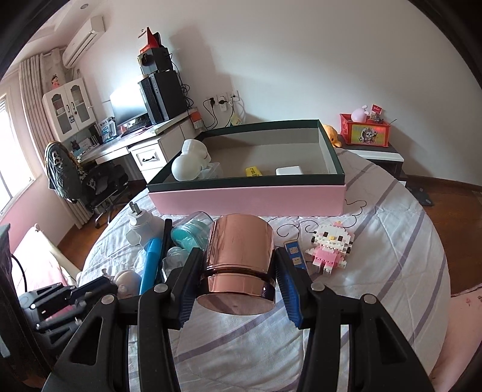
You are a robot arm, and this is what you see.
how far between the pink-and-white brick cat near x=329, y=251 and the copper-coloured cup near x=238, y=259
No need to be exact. 10 cm
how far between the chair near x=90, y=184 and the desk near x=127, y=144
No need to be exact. 65 cm
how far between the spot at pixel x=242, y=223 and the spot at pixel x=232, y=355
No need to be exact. 11 cm
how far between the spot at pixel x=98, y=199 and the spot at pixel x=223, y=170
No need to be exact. 163 cm
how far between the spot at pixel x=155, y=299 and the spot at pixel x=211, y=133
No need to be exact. 41 cm
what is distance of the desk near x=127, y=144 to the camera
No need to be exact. 106 cm
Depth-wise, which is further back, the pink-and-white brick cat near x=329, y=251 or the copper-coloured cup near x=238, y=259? the pink-and-white brick cat
